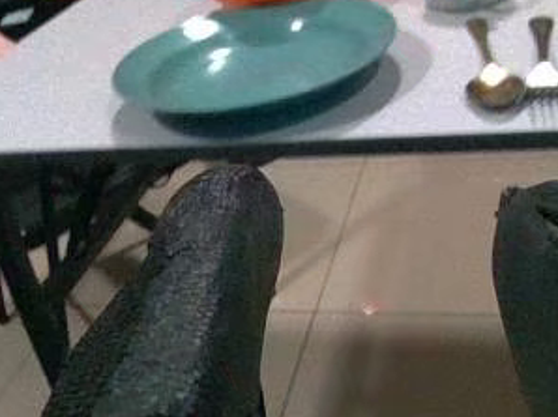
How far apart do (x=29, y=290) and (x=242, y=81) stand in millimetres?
312

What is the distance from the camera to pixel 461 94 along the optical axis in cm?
54.1

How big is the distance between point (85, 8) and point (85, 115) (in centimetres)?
28.5

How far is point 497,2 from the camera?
0.665 metres

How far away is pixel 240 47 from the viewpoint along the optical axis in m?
0.659

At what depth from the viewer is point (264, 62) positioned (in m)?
0.635

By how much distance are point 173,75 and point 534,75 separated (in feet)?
0.942

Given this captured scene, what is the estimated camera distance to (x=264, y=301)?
82 millimetres

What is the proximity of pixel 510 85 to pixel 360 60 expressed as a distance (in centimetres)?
11.8

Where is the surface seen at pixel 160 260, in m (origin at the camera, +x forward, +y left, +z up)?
(0.076, 0.011, -0.005)

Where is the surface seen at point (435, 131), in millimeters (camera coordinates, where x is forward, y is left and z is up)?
(506, -106, 51)

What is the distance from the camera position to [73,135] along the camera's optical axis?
60.9cm

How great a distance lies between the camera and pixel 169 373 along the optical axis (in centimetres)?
6.3

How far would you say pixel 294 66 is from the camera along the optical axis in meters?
0.615

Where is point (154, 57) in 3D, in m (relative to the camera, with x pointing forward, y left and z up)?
(0.637, 0.103, 0.127)

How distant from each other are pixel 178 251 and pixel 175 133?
499mm

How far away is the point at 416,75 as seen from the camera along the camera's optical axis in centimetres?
58.6

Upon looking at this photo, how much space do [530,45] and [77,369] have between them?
22.74 inches
